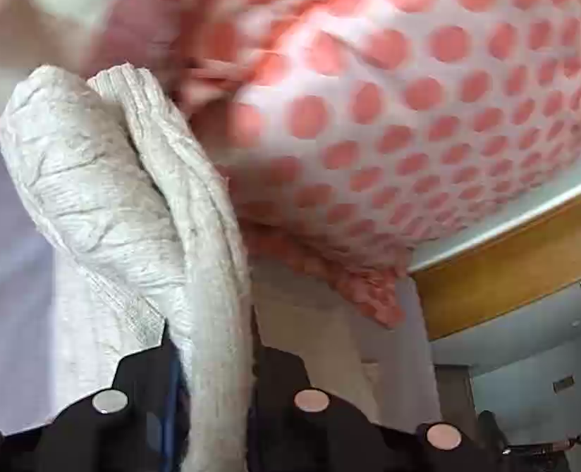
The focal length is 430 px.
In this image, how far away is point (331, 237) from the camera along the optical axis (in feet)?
1.41

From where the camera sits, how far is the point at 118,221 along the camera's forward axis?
0.322ft

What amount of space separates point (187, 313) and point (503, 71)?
312 millimetres

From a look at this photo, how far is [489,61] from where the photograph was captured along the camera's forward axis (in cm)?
28.0

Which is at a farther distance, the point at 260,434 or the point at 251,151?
the point at 251,151

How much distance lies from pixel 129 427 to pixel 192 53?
0.21m

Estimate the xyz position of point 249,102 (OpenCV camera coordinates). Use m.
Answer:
(-0.025, -0.086, 0.269)

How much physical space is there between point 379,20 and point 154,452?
264 mm

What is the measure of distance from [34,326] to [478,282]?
1.81m

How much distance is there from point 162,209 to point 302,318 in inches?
12.68

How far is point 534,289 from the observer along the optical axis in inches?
62.04

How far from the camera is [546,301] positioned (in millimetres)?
1612

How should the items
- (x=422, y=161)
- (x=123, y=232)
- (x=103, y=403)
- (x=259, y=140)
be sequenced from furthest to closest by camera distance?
1. (x=422, y=161)
2. (x=259, y=140)
3. (x=123, y=232)
4. (x=103, y=403)

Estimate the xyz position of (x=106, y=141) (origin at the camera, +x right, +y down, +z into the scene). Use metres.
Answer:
(-0.047, -0.025, 0.103)

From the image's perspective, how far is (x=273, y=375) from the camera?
0.09 metres

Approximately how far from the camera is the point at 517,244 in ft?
5.51

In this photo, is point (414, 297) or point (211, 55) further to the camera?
point (414, 297)

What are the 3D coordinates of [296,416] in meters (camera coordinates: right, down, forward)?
(0.002, 0.034, 0.077)

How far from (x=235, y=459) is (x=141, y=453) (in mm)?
19

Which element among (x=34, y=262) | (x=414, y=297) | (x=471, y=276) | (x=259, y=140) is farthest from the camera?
(x=471, y=276)

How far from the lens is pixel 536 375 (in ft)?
13.27

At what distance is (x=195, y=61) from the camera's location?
22.6 cm

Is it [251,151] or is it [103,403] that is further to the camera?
[251,151]
